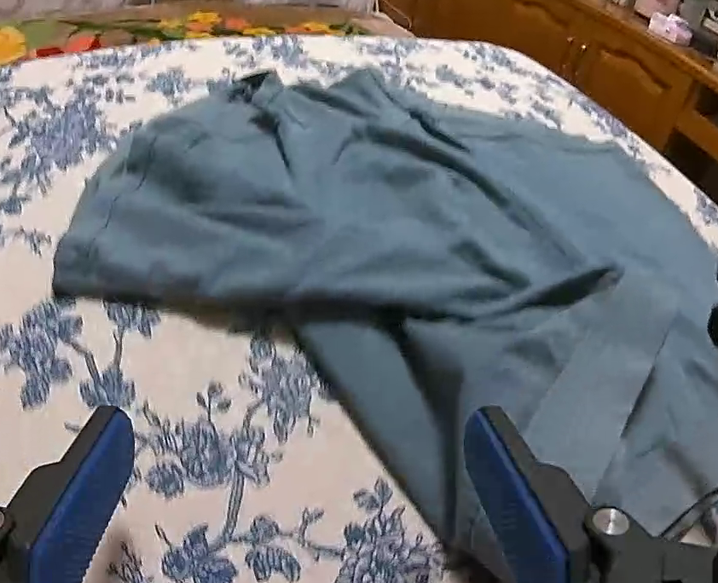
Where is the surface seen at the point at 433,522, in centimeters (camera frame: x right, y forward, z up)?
(2.4, 14.8, -6.9)

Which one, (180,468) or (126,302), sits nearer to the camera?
(180,468)

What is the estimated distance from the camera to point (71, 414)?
0.472 feet

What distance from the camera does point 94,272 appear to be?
0.582 feet

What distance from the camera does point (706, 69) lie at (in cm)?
103.9

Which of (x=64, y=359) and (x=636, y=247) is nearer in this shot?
(x=64, y=359)

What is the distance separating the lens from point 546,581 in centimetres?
7.0

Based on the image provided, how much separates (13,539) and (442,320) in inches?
6.25

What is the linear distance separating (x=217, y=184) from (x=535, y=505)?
0.181m

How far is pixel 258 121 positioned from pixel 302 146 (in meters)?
0.037

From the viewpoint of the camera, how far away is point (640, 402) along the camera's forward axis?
19.2 centimetres

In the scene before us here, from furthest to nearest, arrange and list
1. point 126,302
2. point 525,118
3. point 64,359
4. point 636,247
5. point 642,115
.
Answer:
point 642,115
point 525,118
point 636,247
point 126,302
point 64,359

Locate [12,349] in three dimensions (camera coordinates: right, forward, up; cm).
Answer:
(-11.8, 15.3, -2.1)

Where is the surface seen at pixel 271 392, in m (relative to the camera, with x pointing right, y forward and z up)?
(-0.028, 0.169, -0.033)

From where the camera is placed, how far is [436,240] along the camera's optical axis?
224 millimetres

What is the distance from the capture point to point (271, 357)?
0.179m

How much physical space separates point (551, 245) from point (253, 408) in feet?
0.544

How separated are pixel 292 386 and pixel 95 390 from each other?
65 millimetres

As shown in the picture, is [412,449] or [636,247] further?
[636,247]

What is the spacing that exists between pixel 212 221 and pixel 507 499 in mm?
158

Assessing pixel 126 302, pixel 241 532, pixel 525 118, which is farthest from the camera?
pixel 525 118

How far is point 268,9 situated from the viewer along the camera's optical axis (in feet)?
4.176

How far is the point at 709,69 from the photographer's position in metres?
1.062
